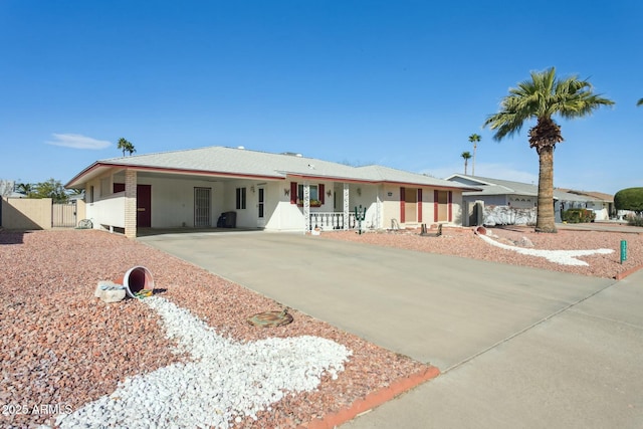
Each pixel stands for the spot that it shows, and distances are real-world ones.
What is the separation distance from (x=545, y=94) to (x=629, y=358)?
698 inches

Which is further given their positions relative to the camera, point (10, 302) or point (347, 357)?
point (10, 302)

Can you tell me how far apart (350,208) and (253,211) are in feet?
19.2

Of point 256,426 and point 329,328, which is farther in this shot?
point 329,328

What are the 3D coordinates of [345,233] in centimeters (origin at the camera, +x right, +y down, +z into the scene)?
(112, 90, 1803)

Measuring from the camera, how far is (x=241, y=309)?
545cm

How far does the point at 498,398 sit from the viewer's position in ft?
11.0

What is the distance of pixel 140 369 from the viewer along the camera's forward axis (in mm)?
3453

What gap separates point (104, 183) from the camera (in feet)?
62.6

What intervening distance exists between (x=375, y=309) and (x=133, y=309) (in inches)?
134

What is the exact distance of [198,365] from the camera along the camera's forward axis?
3.59 meters

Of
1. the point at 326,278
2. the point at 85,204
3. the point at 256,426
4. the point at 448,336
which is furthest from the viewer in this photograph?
the point at 85,204

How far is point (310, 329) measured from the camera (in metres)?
4.80

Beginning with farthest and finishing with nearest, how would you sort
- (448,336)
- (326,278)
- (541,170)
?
(541,170), (326,278), (448,336)

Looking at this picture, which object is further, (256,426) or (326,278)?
(326,278)

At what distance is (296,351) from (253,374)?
2.11 ft

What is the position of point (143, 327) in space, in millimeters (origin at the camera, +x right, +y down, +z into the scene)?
(-2059, 1299, 4406)

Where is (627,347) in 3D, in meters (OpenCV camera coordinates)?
(3.77, 1.64, 4.71)

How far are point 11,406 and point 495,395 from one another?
388cm

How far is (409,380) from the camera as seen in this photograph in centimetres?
356

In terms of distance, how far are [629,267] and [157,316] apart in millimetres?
11729

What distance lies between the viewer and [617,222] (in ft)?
131

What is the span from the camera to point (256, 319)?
16.3 ft
